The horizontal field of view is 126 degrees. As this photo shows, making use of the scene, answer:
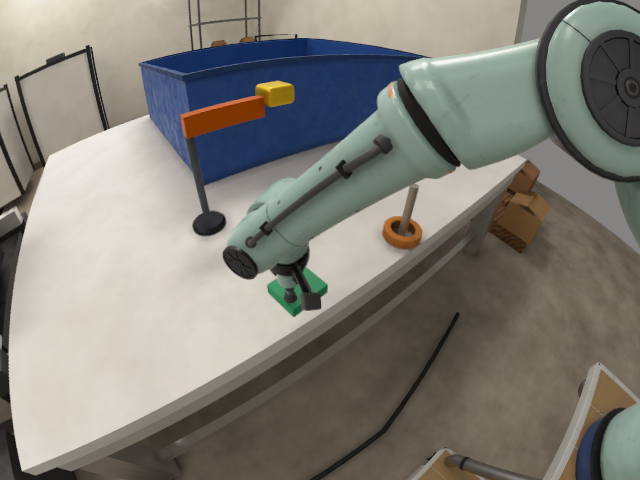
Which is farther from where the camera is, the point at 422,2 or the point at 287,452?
the point at 422,2

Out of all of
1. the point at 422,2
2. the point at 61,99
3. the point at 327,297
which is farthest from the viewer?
the point at 61,99

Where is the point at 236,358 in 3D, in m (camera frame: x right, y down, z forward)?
(-0.174, 0.247, 0.558)

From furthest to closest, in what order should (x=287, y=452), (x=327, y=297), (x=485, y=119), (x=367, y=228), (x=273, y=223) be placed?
1. (x=287, y=452)
2. (x=367, y=228)
3. (x=327, y=297)
4. (x=273, y=223)
5. (x=485, y=119)

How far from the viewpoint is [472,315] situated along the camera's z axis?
5.062ft

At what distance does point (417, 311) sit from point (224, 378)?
1284 millimetres

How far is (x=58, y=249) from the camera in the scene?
2.476ft

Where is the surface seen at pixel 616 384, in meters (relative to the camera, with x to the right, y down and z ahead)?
(0.547, 0.267, 0.287)

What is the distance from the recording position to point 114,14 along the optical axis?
261.4 cm

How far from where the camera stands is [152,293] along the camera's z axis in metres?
0.664

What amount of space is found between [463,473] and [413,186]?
1118 mm

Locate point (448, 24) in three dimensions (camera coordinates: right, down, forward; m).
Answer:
(1.165, -1.954, 1.958)

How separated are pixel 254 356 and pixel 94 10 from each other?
508.1 cm

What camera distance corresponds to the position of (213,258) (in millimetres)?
767

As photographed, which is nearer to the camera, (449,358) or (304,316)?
(304,316)

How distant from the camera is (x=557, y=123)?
0.109 metres

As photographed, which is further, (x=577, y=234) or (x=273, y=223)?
(x=577, y=234)

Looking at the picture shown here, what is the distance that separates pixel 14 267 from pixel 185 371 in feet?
3.405

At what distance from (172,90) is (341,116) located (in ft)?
2.511

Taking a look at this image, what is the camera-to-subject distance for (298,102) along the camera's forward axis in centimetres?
109.9

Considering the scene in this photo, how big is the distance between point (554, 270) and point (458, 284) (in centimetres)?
100.5

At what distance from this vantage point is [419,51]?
7.681ft

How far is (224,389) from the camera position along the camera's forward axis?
63.4 centimetres
